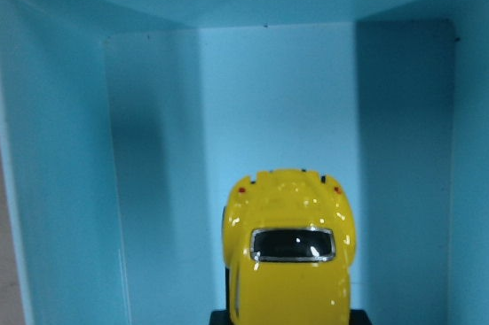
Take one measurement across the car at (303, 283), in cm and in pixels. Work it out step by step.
Real size ≈ 3.9 cm
Edge pixels: (228, 283), (349, 283)
Size in pixels = 349 - 228 = 121 px
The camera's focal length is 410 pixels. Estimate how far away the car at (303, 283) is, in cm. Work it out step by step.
Distance from the camera = focal length · real size / size in pixels = 410 · 3.9 / 121 = 13.2 cm
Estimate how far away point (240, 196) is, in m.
0.143
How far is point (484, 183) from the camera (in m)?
0.227
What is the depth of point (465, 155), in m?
0.239
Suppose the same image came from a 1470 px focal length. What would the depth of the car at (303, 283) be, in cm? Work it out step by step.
Distance from the camera = focal length · real size / size in pixels = 1470 · 3.9 / 121 = 47.4 cm
